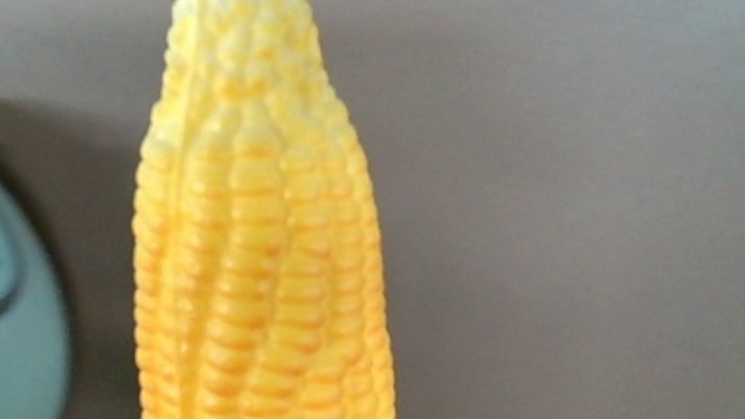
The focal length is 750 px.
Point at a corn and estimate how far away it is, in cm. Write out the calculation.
Position in the image: (261, 336)
Opposite edges: (135, 336), (383, 316)
Size in the image = √((383 − 135)² + (336 − 316)²) = 249 px
True size ≈ 4.1 cm
Distance from the camera = focal length × true size ÷ size in the image = 750 × 4.1 ÷ 249 = 12.3 cm
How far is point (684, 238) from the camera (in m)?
0.336
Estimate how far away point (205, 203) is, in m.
0.109
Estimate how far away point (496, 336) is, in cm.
37.0
